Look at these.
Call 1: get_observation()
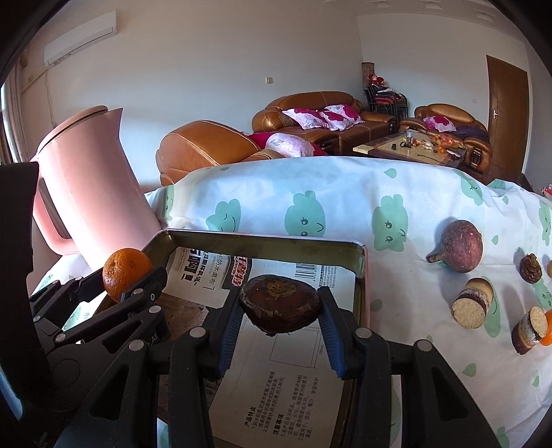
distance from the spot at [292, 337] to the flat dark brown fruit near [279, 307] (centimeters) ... 6
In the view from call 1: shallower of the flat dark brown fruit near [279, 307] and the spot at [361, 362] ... spot at [361, 362]
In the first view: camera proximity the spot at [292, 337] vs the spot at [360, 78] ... spot at [292, 337]
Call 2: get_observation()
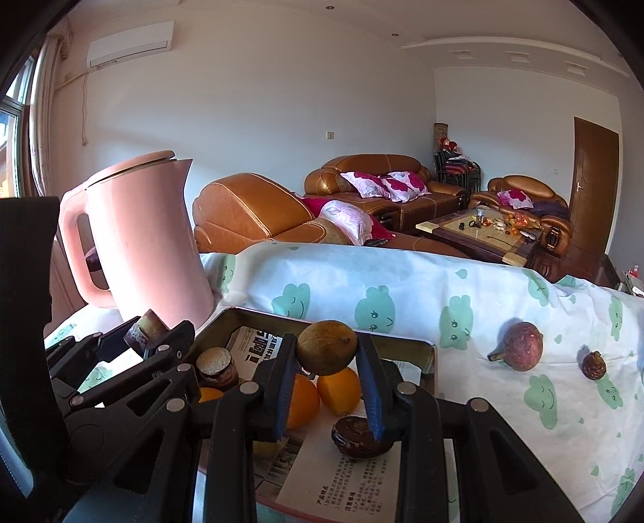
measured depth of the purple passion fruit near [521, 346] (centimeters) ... 17
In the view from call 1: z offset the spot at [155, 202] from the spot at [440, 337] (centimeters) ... 20
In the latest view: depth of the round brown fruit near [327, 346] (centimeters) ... 11
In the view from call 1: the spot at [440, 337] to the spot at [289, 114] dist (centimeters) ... 245
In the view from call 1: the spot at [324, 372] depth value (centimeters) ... 12
